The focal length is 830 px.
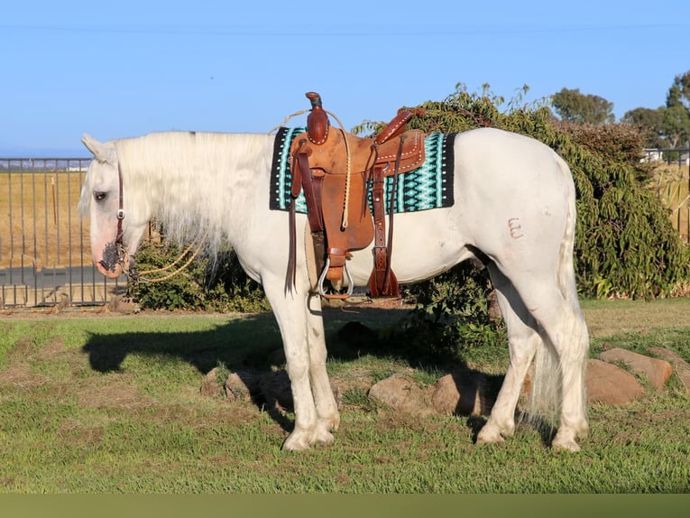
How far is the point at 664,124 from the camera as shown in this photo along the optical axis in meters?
63.5

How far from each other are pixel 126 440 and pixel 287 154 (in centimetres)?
219

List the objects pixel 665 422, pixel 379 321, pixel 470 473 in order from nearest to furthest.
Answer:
1. pixel 470 473
2. pixel 665 422
3. pixel 379 321

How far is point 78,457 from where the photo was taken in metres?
5.21

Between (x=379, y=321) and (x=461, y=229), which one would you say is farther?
(x=379, y=321)

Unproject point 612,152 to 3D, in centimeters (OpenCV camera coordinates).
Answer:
(422, -167, 1306)

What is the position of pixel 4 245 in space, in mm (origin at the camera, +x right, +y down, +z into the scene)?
(-8664, -356, 21114)

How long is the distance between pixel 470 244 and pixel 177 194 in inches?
73.8

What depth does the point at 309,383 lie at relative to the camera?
17.7ft

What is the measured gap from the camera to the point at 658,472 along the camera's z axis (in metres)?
4.50

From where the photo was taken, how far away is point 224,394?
660 centimetres

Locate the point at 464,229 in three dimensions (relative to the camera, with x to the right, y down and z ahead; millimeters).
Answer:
(717, -177, 4988)

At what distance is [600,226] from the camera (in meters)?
10.6

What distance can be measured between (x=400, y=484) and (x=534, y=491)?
703 millimetres

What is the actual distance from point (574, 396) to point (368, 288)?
4.64 feet

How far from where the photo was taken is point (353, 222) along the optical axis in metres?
5.00

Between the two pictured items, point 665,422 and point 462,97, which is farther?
point 462,97

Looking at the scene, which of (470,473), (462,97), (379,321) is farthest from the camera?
(379,321)

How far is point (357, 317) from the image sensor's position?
10445mm

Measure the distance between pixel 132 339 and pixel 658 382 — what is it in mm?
5095

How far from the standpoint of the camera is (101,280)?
1562cm

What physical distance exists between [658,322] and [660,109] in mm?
62606

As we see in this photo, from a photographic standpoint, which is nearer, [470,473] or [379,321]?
[470,473]
